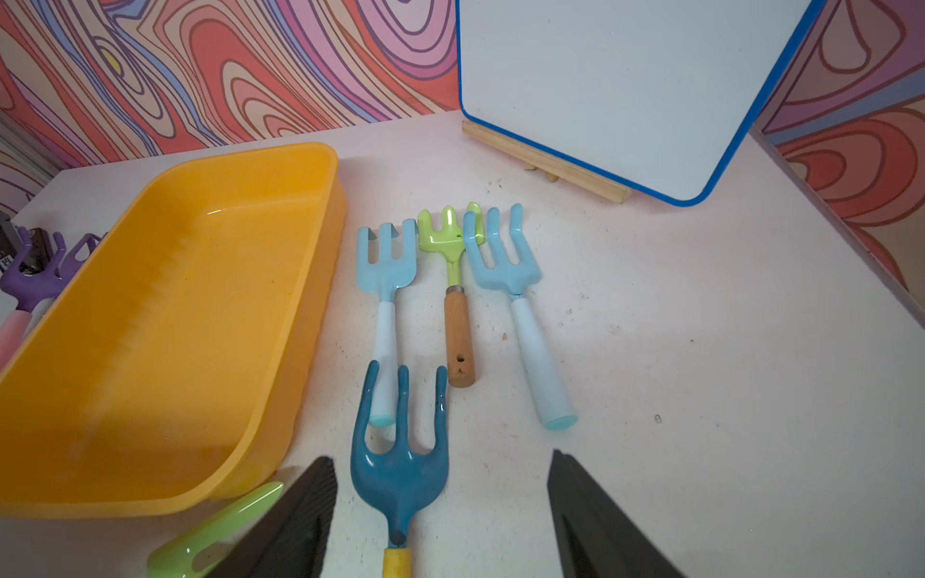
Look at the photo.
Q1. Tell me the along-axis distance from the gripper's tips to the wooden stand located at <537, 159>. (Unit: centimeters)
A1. 32.1 cm

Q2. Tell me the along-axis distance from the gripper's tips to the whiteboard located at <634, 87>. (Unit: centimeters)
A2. 24.7 cm

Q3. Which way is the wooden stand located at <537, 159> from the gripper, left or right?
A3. right

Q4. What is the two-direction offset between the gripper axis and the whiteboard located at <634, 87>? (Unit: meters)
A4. 0.152 m to the right, 0.107 m up

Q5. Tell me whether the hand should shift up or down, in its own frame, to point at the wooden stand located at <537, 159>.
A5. up

